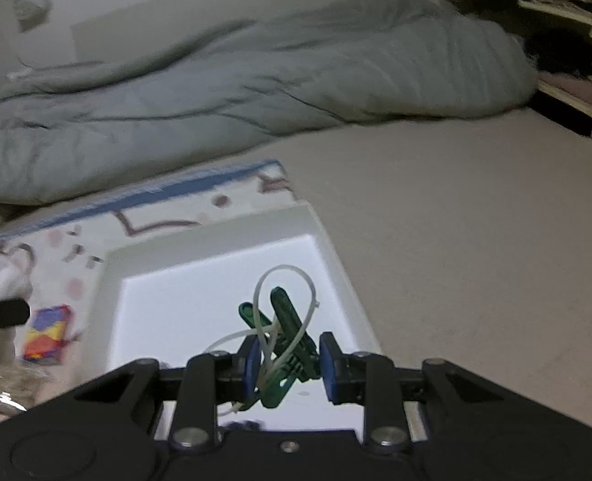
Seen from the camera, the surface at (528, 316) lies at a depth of 319 millimetres.
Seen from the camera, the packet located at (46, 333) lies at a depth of 327 millimetres.
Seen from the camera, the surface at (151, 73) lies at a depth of 837 millimetres.
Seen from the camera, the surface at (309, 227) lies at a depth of 424 millimetres.
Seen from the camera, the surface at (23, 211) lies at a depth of 641 millimetres.
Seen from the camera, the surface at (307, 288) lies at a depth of 374 millimetres.
